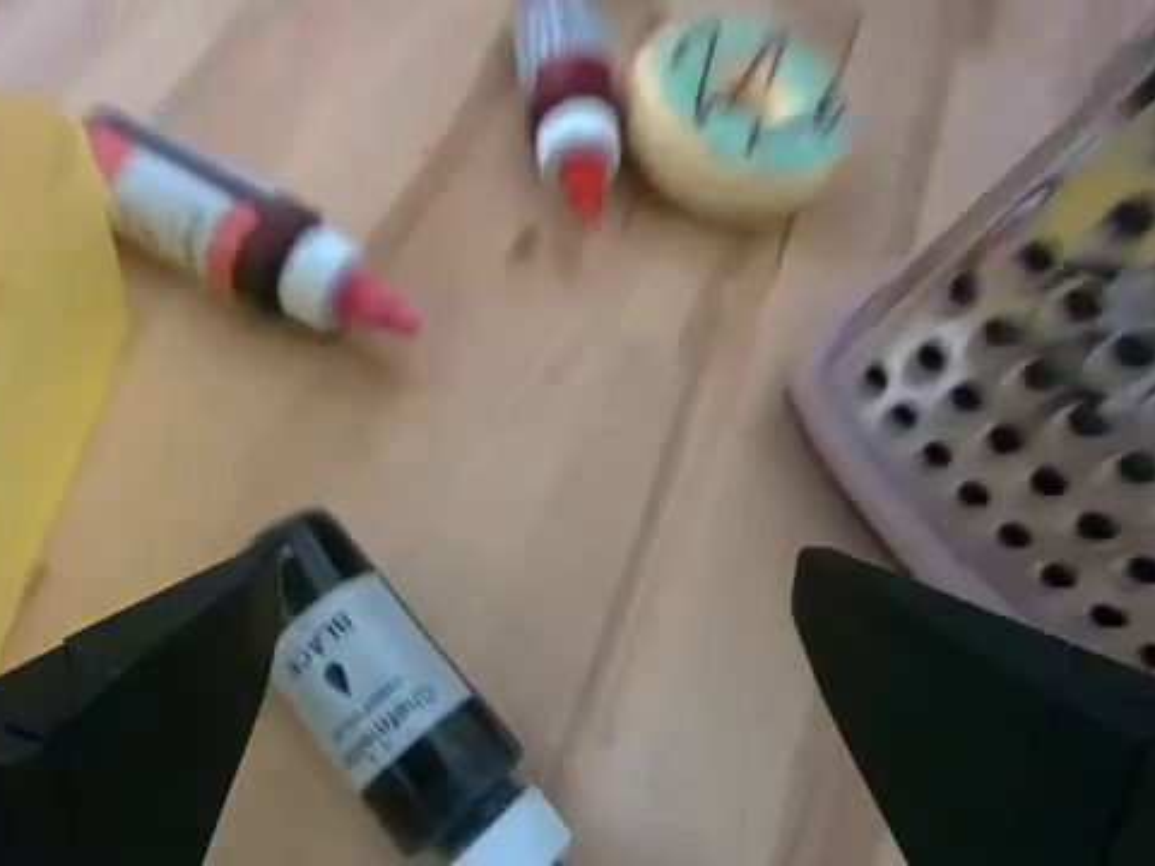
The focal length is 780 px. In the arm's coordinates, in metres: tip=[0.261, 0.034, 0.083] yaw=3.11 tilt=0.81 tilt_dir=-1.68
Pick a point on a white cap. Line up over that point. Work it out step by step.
White cap: at (523, 826)
Where the gripper would land: (485, 689)
Error right in the picture ≈ 0.006 m
Error up in the picture ≈ -0.032 m
Picture right, in the arm's axes = (cos(yaw), sin(yaw)) = (cos(3.11), sin(3.11)) = (-1.000, 0.032)
Picture up, in the arm's axes = (-sin(yaw), cos(yaw)) = (-0.032, -1.000)
Move = error right × picture right + error up × picture up = 0.006 × (-1.000, 0.032) + (-0.032) × (-0.032, -1.000) = (-0.005, 0.032) m
Goal = tip + move = (0.261, 0.034) + (-0.005, 0.032) = (0.256, 0.066) m
Distance to move = √((-0.005)² + 0.032²) = 0.032 m
Lined up before moving (within 0.02 m)? 0.032 ≥ 0.02, so no
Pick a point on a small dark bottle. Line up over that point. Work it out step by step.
Small dark bottle: at (415, 737)
Where the gripper would land: (485, 689)
Error right in the picture ≈ -0.018 m
Error up in the picture ≈ -0.016 m
Picture right, in the arm's axes = (cos(yaw), sin(yaw)) = (cos(3.11), sin(3.11)) = (-1.000, 0.032)
Picture up, in the arm's axes = (-sin(yaw), cos(yaw)) = (-0.032, -1.000)
Move = error right × picture right + error up × picture up = -0.018 × (-1.000, 0.032) + (-0.016) × (-0.032, -1.000) = (0.019, 0.015) m
Goal = tip + move = (0.261, 0.034) + (0.019, 0.015) = (0.280, 0.049) m
Distance to move = √(0.019² + 0.015²) = 0.024 m
Lined up before moving (within 0.02 m)? 0.024 ≥ 0.02, so no
